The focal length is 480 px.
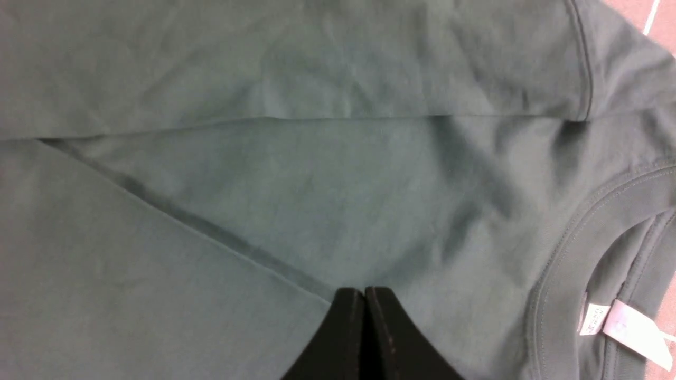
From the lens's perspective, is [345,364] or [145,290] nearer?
[345,364]

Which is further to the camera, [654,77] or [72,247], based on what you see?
[654,77]

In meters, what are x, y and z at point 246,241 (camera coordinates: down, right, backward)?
(0.023, -0.054, -0.253)

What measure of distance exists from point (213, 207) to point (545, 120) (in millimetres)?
193

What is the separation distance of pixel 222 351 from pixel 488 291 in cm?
15.1

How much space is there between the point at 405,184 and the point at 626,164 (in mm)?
137

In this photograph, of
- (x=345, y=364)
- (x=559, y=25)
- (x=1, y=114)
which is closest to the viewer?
(x=345, y=364)

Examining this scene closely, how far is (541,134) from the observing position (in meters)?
0.28

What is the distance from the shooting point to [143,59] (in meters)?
0.24

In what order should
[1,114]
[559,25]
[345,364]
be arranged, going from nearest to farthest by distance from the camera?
[345,364], [1,114], [559,25]

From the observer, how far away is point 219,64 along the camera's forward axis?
0.811 ft

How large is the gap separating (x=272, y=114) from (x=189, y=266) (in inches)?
3.55

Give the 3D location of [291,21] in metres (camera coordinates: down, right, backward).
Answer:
(-0.093, -0.030, -0.252)

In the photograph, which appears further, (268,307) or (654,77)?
(654,77)

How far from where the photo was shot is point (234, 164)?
250mm

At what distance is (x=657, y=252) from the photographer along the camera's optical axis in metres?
0.29

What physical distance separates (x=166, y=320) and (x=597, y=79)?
277 millimetres

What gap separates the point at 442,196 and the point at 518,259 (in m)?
0.06

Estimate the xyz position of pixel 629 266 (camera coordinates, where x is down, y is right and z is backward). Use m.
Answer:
(0.041, 0.170, -0.291)

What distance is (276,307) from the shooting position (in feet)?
0.84

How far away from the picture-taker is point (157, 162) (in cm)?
24.4

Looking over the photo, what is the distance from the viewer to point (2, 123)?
23.0 centimetres

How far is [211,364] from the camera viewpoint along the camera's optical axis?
0.25 m
